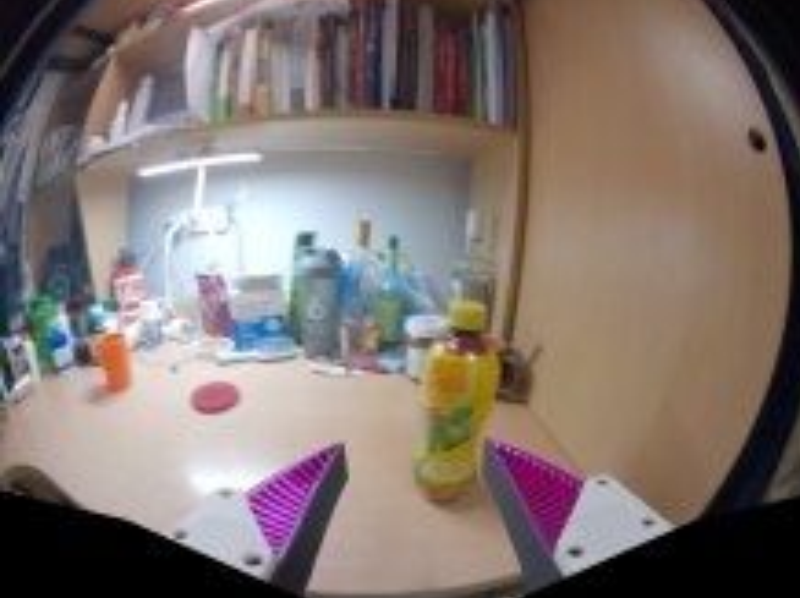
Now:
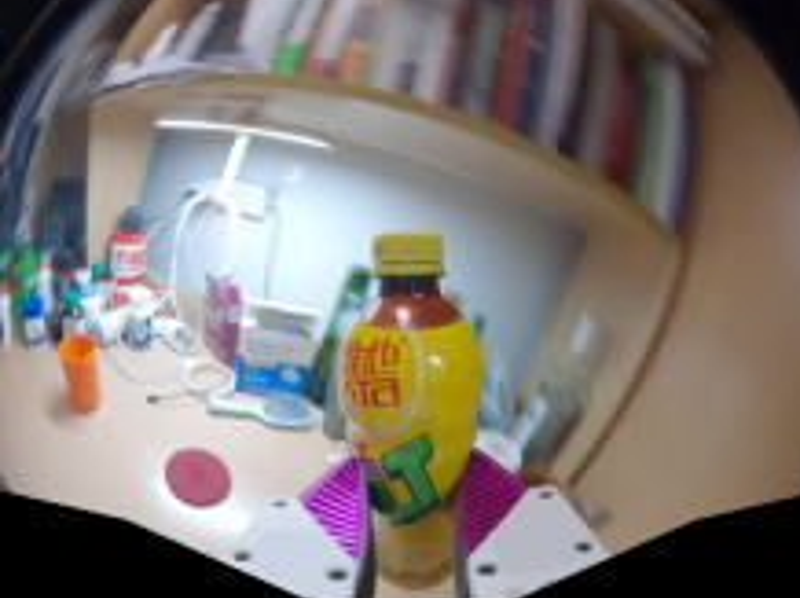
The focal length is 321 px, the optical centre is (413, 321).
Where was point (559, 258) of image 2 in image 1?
[462, 190]
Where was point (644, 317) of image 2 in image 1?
[510, 195]
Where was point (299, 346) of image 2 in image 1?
[273, 299]
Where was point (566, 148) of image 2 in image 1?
[408, 105]
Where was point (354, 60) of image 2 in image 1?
[261, 98]
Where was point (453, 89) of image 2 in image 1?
[328, 97]
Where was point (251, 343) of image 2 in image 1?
[239, 307]
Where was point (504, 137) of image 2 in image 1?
[360, 114]
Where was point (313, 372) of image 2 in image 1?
[290, 319]
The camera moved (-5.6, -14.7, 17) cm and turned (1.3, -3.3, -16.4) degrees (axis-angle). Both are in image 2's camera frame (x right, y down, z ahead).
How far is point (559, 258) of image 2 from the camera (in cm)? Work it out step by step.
In image 1: (462, 190)
Lens distortion: too large to triangulate
Depth ≈ 69.4 cm
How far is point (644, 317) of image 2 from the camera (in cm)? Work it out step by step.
In image 1: (510, 195)
Lens distortion: too large to triangulate
Depth ≈ 35.8 cm
